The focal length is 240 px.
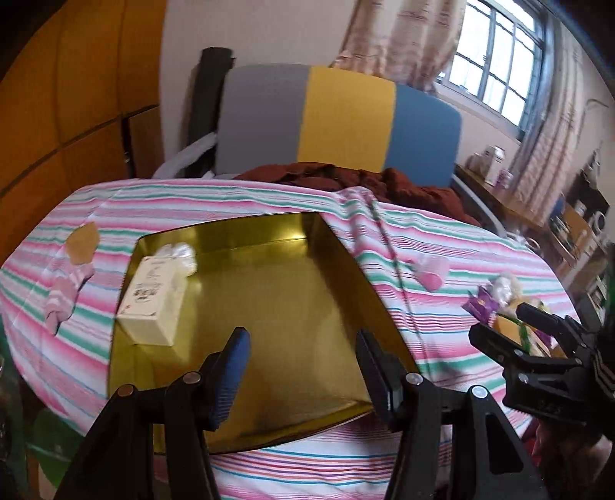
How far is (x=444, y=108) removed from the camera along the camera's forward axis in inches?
30.90

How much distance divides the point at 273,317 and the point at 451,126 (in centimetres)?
119.6

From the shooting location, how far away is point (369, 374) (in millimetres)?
87

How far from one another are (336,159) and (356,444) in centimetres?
100.1

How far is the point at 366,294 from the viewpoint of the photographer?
0.264 meters

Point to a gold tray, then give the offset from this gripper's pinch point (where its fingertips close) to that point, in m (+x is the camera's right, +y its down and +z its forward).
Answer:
(277, 308), offset (-0.030, 0.013, 0.154)

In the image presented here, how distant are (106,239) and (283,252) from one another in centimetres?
35.3

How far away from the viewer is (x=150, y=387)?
0.187m

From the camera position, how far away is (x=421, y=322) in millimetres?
289

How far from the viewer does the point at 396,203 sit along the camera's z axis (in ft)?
2.480

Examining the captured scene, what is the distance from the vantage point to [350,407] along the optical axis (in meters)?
0.205

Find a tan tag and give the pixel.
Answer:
(83, 242)

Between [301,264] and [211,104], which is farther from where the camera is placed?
[211,104]

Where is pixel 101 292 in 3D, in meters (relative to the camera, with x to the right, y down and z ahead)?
(-0.302, 0.036, 0.260)

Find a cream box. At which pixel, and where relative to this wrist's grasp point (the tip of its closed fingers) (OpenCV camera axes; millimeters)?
[152,300], offset (-152, -2, 75)

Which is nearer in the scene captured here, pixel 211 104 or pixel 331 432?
pixel 331 432

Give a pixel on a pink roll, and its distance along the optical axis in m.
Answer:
(432, 271), 0.328 m

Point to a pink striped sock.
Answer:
(65, 292)

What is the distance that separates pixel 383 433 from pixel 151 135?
5.127ft

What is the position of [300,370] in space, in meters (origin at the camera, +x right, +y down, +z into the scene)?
(-0.002, 0.106, 0.231)

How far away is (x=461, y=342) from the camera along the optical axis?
0.890 ft

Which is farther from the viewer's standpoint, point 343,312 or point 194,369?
point 343,312
